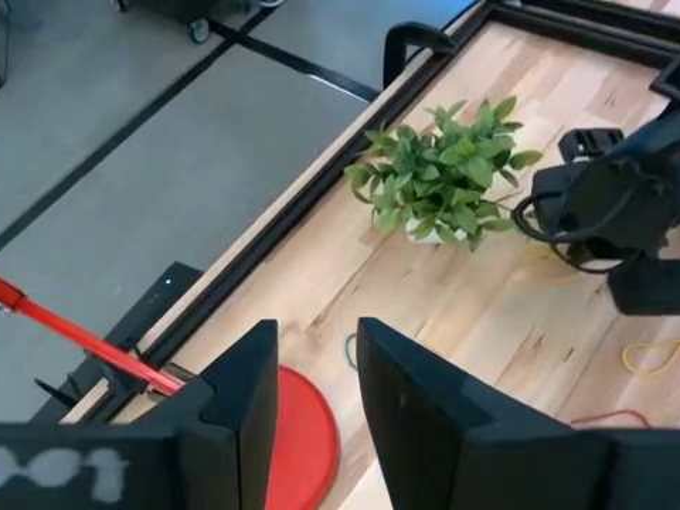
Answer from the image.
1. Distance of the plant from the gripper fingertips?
roughly 32.9 centimeters
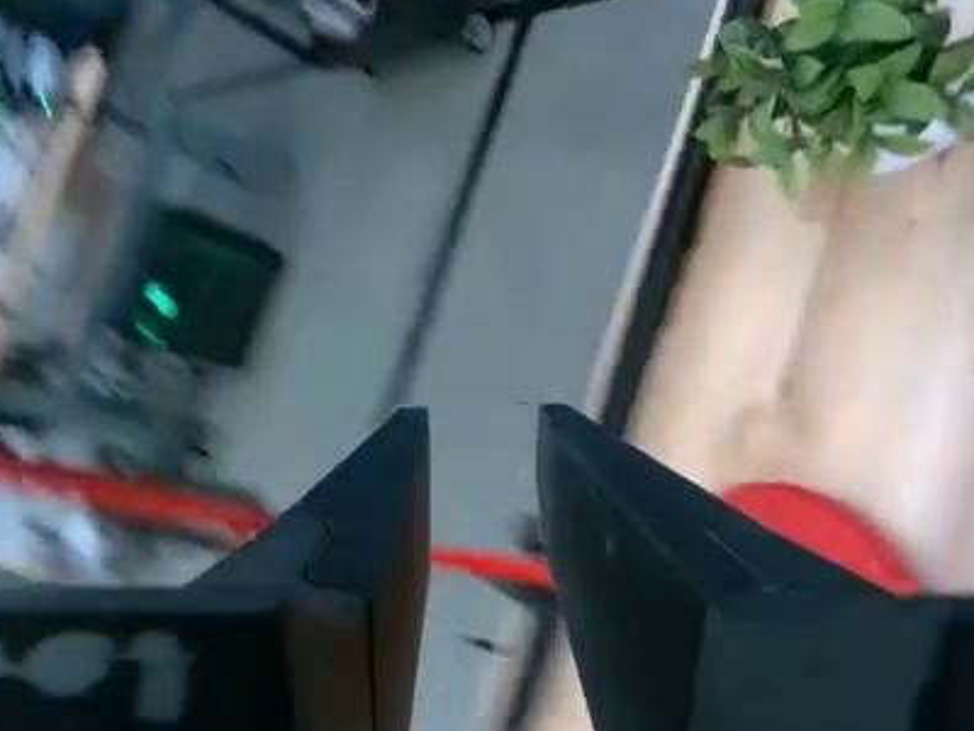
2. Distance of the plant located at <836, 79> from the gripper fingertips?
roughly 34.9 centimeters
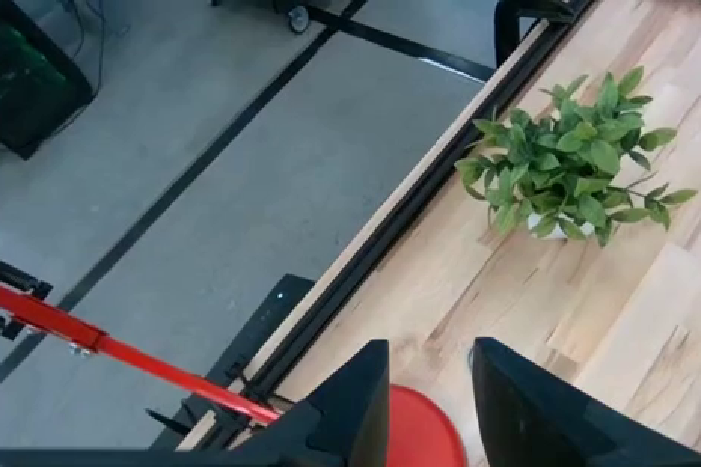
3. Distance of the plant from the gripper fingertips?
roughly 31.7 centimeters
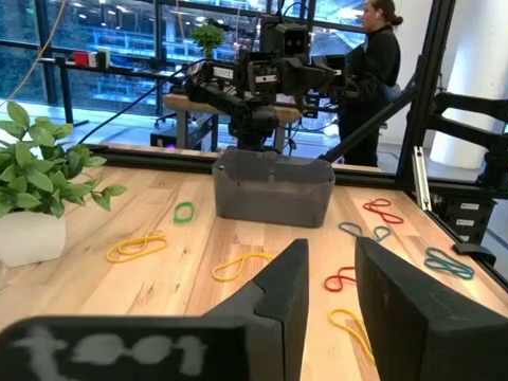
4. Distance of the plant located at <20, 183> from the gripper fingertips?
roughly 35.1 centimeters
